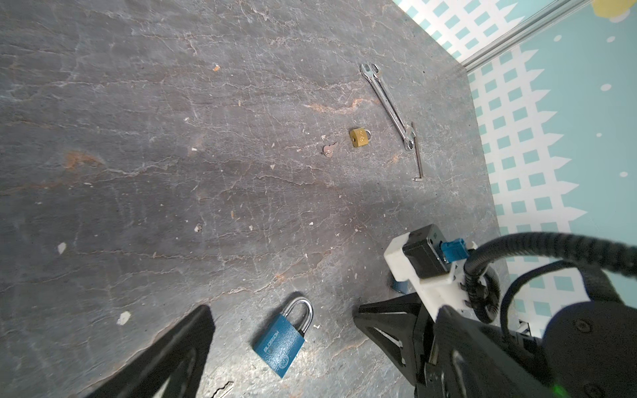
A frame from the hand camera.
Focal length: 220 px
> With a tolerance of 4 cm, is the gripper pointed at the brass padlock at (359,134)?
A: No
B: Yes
A
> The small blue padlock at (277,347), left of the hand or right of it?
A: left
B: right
A
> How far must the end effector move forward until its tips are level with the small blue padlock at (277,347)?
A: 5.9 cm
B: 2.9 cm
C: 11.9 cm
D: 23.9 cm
A
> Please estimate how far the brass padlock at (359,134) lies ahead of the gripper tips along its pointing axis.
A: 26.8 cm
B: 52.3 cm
A
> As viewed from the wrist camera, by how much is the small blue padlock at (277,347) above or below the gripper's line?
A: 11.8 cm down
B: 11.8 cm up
A
